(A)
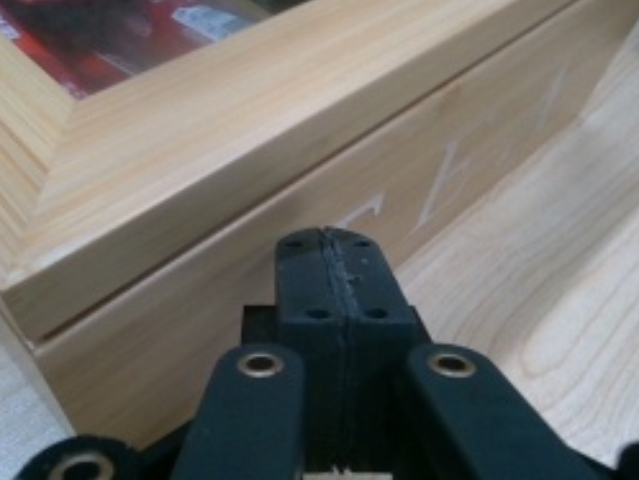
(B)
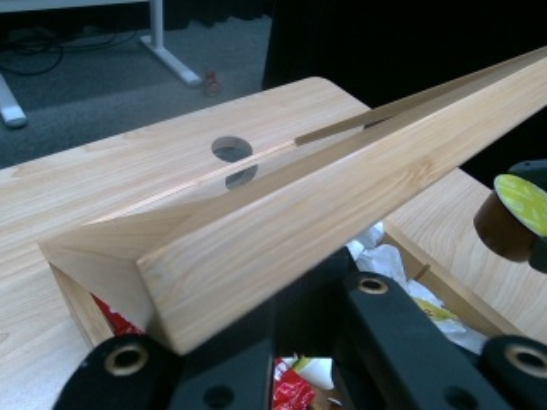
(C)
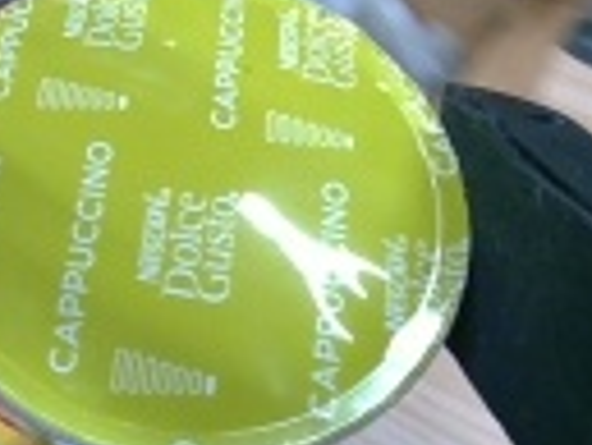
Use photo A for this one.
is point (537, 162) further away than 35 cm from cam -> No
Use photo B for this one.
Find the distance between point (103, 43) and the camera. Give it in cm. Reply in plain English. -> 180.0 cm, roughly.
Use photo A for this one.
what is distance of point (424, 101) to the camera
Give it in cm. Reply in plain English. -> It's roughly 11.5 cm from the lens.
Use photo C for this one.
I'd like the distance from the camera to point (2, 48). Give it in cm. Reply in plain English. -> That's 8.6 cm.
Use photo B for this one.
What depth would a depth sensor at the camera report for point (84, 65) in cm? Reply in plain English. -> Roughly 163.8 cm.
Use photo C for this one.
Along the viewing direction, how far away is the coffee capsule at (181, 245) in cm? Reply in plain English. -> Maybe 8.0 cm.
